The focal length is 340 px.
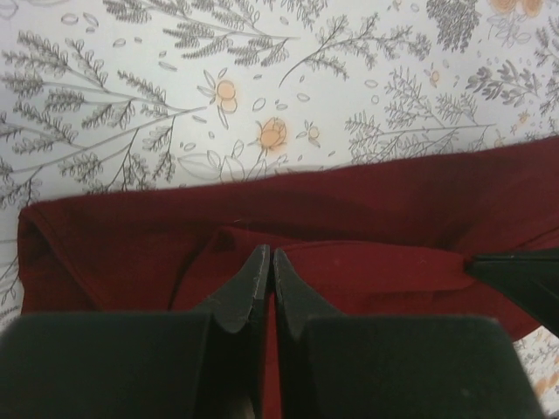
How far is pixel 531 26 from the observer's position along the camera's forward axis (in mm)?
298

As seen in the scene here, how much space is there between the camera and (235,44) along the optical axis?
0.616 ft

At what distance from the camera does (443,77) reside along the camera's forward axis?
264 millimetres

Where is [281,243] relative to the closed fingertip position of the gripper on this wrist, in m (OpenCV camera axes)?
(0.007, 0.001, 0.063)

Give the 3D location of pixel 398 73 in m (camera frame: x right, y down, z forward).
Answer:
(0.090, -0.099, 0.243)

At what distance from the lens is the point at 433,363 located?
30mm

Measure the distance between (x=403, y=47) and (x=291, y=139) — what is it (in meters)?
0.109

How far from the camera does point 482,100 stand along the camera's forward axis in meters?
0.291

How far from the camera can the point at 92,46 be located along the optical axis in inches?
6.25

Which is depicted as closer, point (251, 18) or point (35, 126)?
point (35, 126)

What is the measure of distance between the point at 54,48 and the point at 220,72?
0.078 metres

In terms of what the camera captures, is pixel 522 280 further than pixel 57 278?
Yes

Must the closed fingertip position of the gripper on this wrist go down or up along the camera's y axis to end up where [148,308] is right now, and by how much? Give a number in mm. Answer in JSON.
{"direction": "down", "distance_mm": 35}

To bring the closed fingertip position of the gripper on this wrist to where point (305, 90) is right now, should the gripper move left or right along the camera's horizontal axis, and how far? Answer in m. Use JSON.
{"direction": "right", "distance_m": 0.022}

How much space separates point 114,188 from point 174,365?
166 mm

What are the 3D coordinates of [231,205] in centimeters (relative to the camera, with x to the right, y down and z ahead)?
(-2.4, -0.4, 20.1)

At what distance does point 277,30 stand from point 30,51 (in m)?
0.124

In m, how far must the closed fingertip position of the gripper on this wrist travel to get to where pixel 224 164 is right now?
0.074

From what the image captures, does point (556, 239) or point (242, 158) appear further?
point (556, 239)

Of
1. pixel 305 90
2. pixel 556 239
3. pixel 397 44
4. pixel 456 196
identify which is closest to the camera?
pixel 305 90

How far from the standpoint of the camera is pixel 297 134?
0.218 metres

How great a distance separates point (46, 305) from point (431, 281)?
0.773 ft

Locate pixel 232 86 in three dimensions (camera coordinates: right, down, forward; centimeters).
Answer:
(-2.2, -7.1, 19.3)

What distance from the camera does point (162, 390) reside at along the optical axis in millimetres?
29

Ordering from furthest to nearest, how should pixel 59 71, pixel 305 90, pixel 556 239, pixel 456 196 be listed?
1. pixel 556 239
2. pixel 456 196
3. pixel 305 90
4. pixel 59 71

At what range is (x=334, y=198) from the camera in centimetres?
23.5

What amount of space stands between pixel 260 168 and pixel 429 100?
15.0 centimetres
